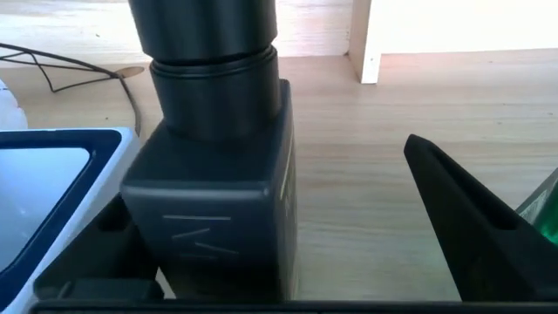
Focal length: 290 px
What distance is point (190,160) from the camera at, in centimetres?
6.1 centimetres.
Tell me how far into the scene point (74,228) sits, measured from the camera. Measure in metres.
0.103 metres.
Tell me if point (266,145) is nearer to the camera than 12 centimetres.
Yes.
